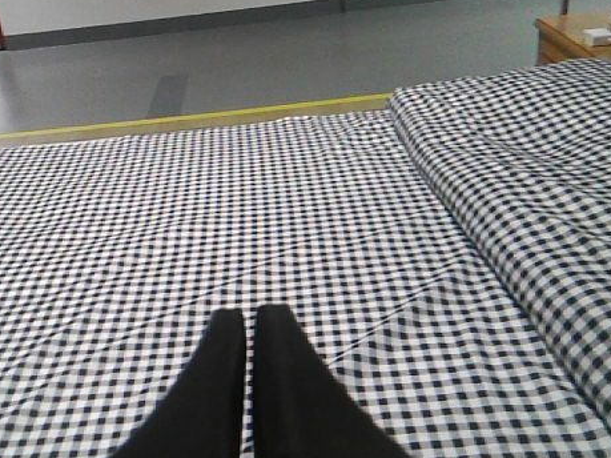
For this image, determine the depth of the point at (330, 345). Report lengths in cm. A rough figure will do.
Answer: 81 centimetres
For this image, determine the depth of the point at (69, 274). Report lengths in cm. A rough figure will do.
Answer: 101 centimetres
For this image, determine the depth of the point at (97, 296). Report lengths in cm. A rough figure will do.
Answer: 96 centimetres
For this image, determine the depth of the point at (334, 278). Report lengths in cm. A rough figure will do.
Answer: 94 centimetres
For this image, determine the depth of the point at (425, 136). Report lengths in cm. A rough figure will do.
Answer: 121 centimetres
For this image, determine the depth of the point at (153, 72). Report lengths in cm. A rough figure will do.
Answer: 388 centimetres
